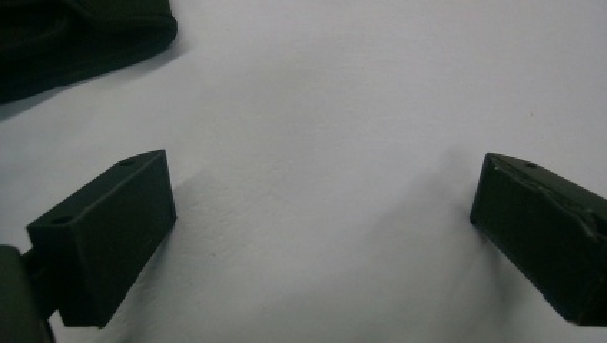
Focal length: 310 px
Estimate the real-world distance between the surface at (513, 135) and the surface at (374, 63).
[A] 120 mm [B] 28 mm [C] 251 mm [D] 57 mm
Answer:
[D] 57 mm
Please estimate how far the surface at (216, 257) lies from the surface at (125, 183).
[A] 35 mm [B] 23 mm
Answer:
[A] 35 mm
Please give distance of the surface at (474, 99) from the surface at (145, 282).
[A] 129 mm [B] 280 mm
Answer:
[A] 129 mm
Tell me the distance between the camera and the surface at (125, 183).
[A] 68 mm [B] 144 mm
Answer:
[A] 68 mm
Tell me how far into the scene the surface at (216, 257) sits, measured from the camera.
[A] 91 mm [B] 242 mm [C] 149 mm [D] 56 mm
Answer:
[A] 91 mm
